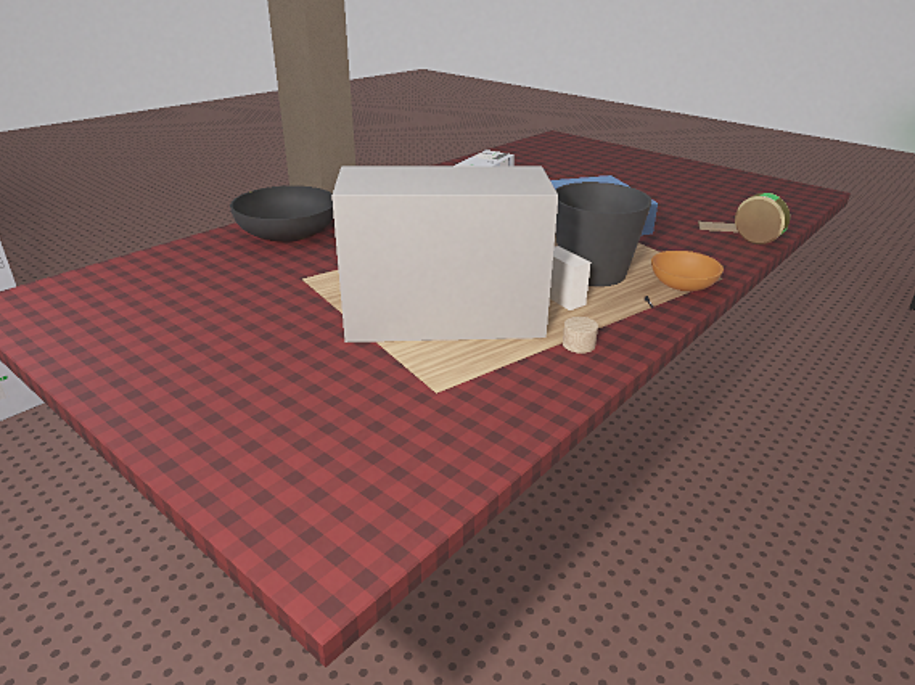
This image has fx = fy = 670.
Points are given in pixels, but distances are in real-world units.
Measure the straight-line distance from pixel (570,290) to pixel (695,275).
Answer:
~0.239 meters
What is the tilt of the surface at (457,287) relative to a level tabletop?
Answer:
~90°
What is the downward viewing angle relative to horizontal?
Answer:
~31°
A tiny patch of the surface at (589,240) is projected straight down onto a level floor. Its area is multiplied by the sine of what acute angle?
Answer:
~10°
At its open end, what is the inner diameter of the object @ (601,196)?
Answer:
~0.138 meters
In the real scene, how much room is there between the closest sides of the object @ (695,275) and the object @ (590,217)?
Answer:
~0.027 meters
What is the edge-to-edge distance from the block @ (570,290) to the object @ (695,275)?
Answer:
~0.124 meters
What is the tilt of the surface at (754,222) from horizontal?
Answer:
~90°
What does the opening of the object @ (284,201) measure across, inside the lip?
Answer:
~0.167 meters
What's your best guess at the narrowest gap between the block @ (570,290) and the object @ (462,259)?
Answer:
~0.020 meters
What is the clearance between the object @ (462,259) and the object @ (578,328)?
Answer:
~0.023 meters
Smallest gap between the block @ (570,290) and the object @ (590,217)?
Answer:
~0.023 meters
